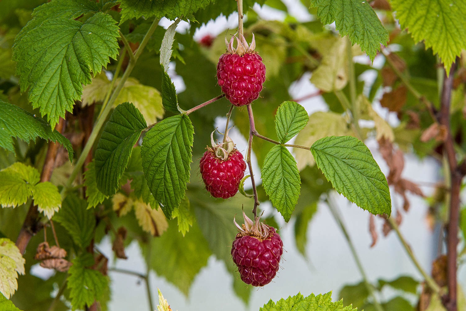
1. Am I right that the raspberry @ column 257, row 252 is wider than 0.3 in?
Yes
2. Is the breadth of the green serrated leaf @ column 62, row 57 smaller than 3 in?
Yes
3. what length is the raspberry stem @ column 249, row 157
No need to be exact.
3 in
